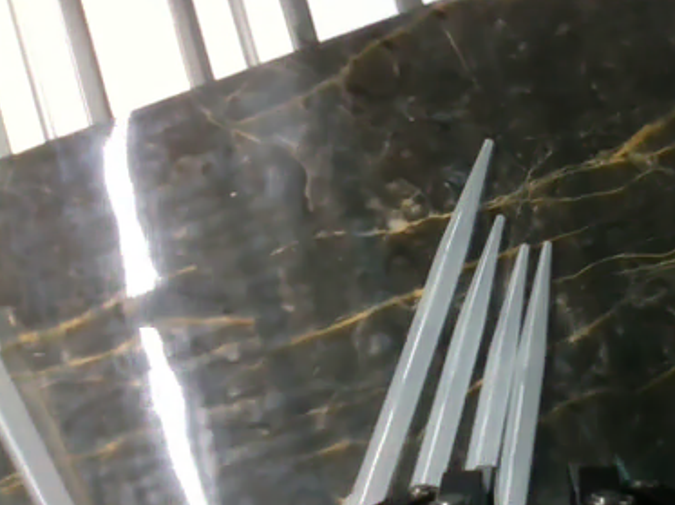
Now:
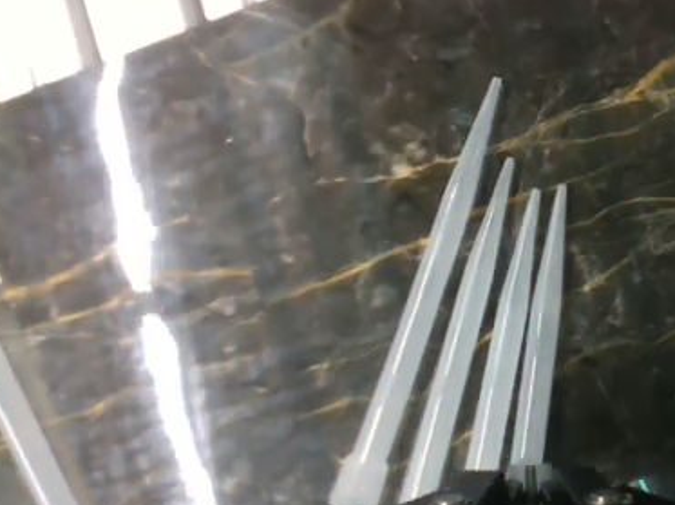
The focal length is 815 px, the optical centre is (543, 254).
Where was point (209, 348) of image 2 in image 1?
[214, 392]
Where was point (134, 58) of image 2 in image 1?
[143, 115]
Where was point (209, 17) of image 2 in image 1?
[215, 76]
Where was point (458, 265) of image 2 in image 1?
[452, 315]
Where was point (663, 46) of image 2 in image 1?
[646, 111]
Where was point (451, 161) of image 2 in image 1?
[445, 217]
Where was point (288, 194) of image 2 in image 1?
[290, 246]
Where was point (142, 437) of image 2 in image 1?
[151, 475]
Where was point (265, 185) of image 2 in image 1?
[267, 237]
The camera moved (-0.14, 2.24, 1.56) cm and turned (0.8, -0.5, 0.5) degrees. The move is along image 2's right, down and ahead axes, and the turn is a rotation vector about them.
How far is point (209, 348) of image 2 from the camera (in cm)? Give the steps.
Match in image 1: (214, 392)
Lens distortion: small
Without the rotation = (214, 392) rotated by (-0.8, 0.5, -0.5) degrees = (223, 406)
Parallax in y = 406 − 348 = 58 px
Pixels from centre = 406 − 254 = 152 px
Depth = (focal length × move down − pixels from centre × move ahead) ÷ parallax = (815 × 2.24 − 152 × 1.56) ÷ 58 = (1825.6 − 237.12) ÷ 58 = 1588.48 ÷ 58 = 27.4 cm
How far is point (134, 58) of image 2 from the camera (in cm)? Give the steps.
Match in image 1: (143, 115)
Lens distortion: small
Without the rotation = (143, 115) rotated by (-0.8, 0.5, -0.5) degrees = (152, 131)
Parallax in y = 131 − 58 = 73 px
Pixels from centre = 131 − 254 = -123 px
Depth = (focal length × move down − pixels from centre × move ahead) ÷ parallax = (815 × 2.24 − (-123) × 1.56) ÷ 73 = (1825.6 − (-191.88)) ÷ 73 = 2017.48 ÷ 73 = 27.6 cm
